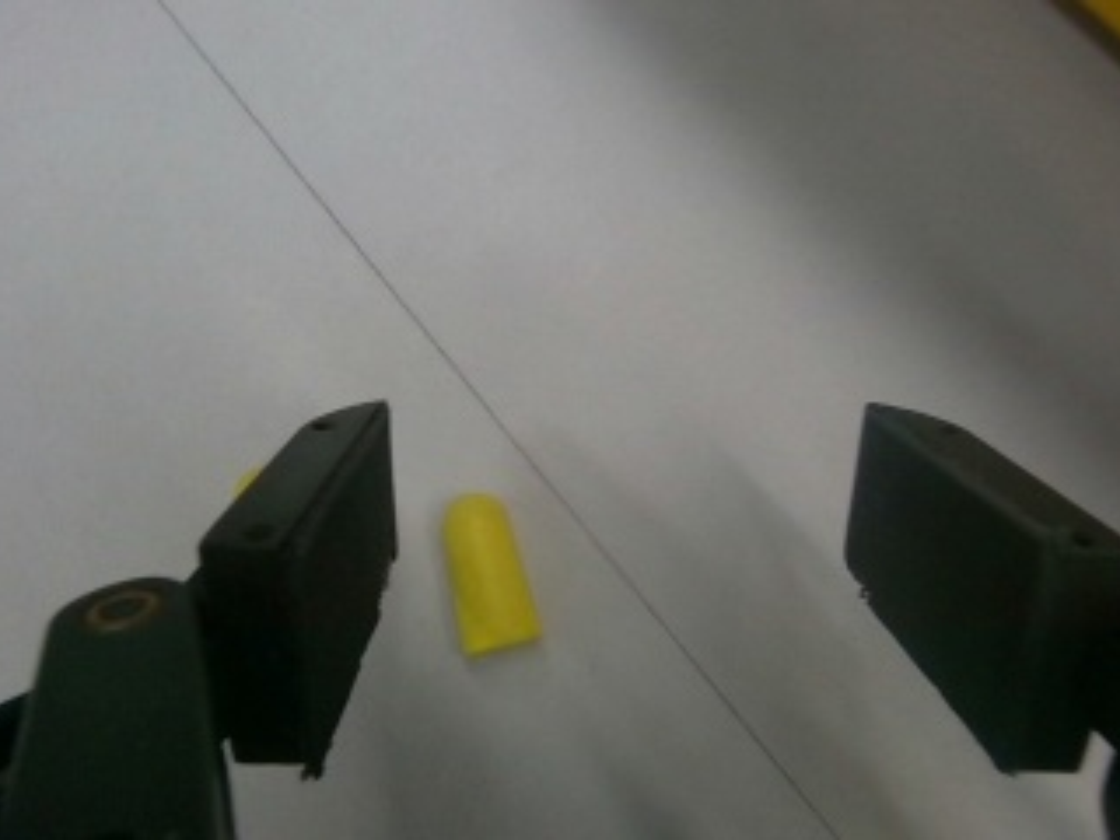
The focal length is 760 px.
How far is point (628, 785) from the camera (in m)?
0.12
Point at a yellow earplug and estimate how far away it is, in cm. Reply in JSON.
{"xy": [491, 572], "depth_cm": 11.5}
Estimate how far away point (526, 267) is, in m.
0.14
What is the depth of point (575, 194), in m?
0.14
